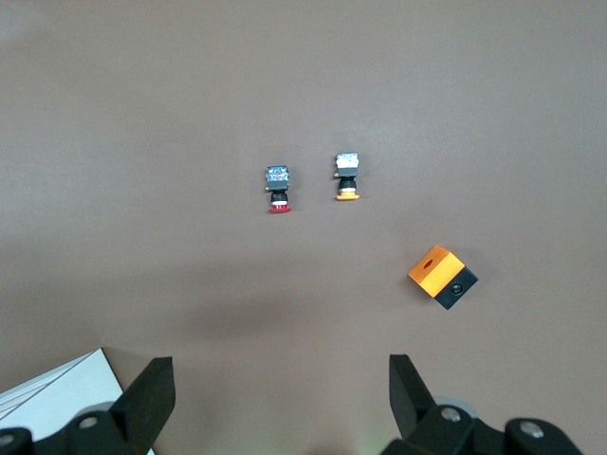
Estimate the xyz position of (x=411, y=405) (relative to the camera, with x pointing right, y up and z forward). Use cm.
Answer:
(3.4, -5.7, 11.7)

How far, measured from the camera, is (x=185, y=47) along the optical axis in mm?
625

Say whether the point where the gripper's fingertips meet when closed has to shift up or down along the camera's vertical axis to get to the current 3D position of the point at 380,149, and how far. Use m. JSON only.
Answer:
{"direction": "up", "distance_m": 0.198}

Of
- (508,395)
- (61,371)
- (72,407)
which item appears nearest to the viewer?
(72,407)

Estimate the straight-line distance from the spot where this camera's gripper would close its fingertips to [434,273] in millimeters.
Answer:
469

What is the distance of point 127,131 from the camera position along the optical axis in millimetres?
644

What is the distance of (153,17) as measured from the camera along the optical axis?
24.44 inches

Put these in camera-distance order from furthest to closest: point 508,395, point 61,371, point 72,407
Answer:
point 508,395 > point 61,371 > point 72,407

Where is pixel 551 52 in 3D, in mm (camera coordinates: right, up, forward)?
(410, 295, 607)

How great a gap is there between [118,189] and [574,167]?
0.80 m

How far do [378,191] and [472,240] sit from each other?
18.8 centimetres

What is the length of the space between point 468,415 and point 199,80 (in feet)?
2.14

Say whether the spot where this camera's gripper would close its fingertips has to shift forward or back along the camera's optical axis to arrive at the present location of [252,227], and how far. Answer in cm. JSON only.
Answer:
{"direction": "forward", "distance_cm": 49.3}

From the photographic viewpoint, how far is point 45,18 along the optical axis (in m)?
0.63

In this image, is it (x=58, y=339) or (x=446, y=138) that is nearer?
(x=446, y=138)

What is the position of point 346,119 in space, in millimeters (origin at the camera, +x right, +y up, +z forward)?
(70, 188, 630)

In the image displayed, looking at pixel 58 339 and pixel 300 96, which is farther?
pixel 58 339

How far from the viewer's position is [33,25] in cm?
62.9

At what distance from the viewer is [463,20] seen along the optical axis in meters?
0.60

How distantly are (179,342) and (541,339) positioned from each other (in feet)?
2.18

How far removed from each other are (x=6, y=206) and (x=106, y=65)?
1.039 feet

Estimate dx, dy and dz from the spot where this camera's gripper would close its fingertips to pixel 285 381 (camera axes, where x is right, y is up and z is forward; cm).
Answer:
(-2.8, -22.7, 52.4)

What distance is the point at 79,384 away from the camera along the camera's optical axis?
1.982 feet

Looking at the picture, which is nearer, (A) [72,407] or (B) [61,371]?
(A) [72,407]

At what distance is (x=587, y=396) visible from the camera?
26.41 inches

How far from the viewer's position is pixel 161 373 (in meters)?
0.14

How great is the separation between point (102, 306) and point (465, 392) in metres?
0.69
